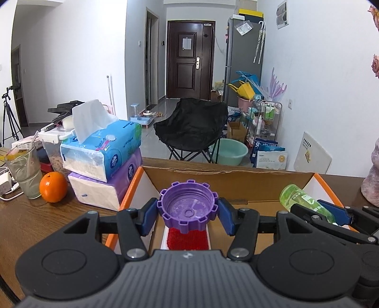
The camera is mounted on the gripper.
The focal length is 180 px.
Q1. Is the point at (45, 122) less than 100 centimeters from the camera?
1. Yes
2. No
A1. 2

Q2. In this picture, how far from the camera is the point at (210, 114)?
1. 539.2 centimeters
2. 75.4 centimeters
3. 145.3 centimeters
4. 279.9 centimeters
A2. 3

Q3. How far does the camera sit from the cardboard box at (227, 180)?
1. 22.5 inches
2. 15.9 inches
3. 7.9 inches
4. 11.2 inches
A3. 4

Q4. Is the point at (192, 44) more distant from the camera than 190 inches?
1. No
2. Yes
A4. 1

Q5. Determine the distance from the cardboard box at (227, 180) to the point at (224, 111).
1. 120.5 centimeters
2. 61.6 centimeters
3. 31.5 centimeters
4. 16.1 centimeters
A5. 1

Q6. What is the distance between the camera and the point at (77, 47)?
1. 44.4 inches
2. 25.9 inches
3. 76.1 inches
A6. 3

